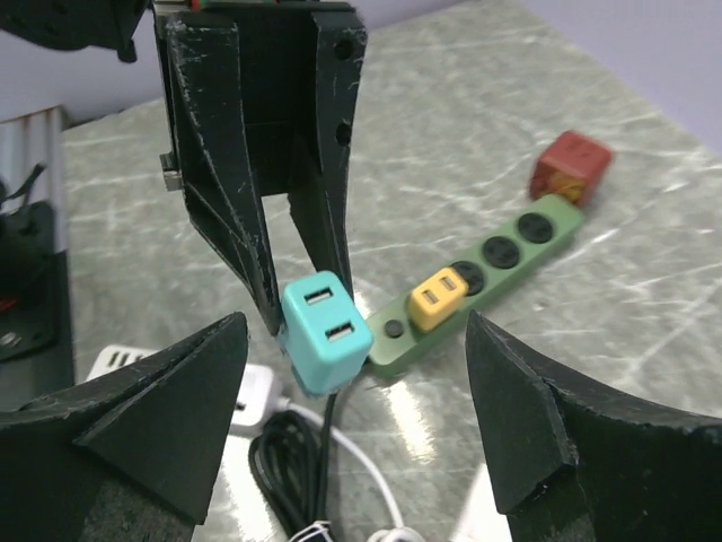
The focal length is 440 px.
From which side should air be blown at the red block at [570, 168] to move it away from the photo's middle, right or left?
[1] right
[2] left
=> [2]
Which side edge of the image does the yellow plug manage to be nearer to than the red block at [570, 168], right or left?
[1] right
[2] left
=> [2]
